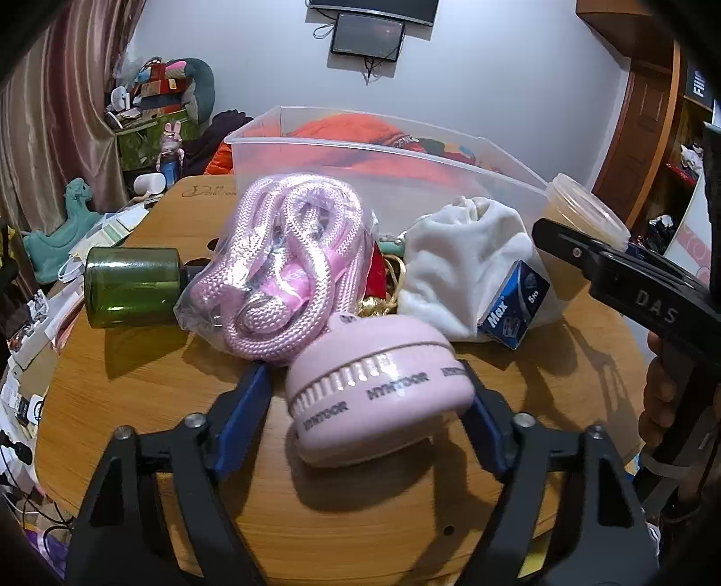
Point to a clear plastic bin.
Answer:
(383, 171)

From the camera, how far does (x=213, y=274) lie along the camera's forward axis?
10.3 cm

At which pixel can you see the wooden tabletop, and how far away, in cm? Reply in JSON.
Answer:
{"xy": [135, 388], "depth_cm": 9.2}

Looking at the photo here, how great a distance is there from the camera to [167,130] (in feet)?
2.401

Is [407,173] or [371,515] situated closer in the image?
[371,515]

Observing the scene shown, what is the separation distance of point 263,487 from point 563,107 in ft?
7.667

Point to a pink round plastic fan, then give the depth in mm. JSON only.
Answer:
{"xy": [374, 388], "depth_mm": 72}

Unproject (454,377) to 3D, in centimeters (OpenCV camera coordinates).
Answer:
(2.9, 2.7, 7.9)

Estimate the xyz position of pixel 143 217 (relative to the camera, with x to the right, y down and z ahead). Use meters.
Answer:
(-0.562, -0.190, 0.532)

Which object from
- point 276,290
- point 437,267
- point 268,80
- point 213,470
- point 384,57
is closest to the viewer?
point 213,470

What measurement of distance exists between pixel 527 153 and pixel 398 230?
6.630 feet

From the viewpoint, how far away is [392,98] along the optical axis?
1372 mm

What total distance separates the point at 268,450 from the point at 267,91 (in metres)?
1.827

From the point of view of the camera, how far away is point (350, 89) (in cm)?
133.3

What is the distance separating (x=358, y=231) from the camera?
13.4cm

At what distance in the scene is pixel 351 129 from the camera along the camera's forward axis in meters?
0.263

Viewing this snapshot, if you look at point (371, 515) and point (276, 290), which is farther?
point (276, 290)

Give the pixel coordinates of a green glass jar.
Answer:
(131, 286)

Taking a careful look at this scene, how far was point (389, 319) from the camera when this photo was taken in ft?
0.299

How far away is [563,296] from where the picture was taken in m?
0.148

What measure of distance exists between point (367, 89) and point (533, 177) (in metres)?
1.586
